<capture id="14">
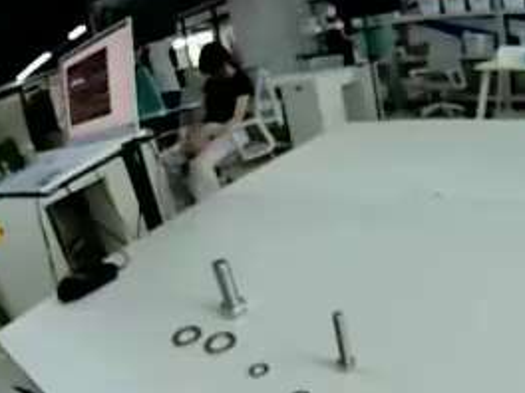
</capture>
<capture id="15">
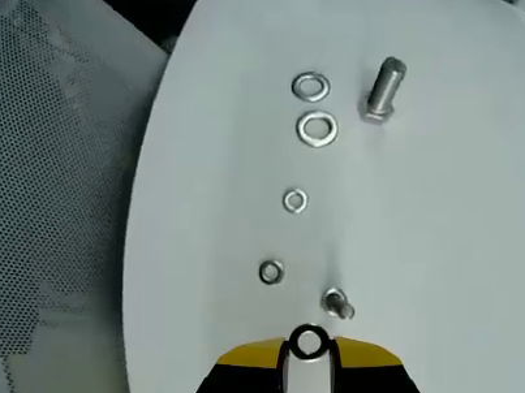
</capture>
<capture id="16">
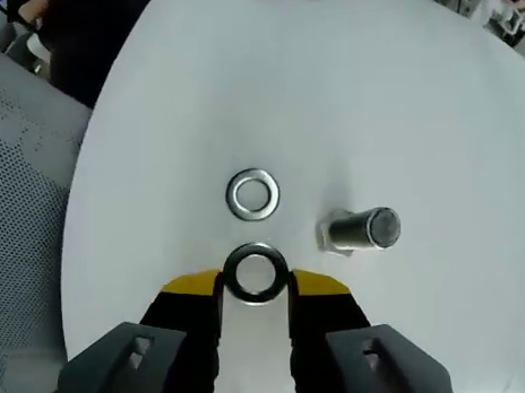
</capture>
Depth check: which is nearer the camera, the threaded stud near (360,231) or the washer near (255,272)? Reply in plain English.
Depth-wise, of the threaded stud near (360,231) and the washer near (255,272), the nearer is the threaded stud.
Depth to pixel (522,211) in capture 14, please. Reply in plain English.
Pixel (522,211) in capture 14 is at a depth of 532 mm.
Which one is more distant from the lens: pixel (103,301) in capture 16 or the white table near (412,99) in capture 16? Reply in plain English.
Of the two, pixel (103,301) in capture 16 and the white table near (412,99) in capture 16, the farther is the white table near (412,99) in capture 16.
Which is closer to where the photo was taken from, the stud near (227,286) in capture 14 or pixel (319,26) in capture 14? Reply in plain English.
Of the stud near (227,286) in capture 14 and pixel (319,26) in capture 14, the shallower in depth is the stud near (227,286) in capture 14.
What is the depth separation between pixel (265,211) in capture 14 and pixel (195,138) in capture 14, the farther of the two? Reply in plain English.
Relative to the camera, pixel (195,138) in capture 14 is deeper than pixel (265,211) in capture 14 by 1786 mm.
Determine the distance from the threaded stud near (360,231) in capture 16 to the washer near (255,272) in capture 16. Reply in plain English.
The direct distance between the threaded stud near (360,231) in capture 16 and the washer near (255,272) in capture 16 works out to 80 mm.
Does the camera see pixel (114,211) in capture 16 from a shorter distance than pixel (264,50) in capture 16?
Yes.
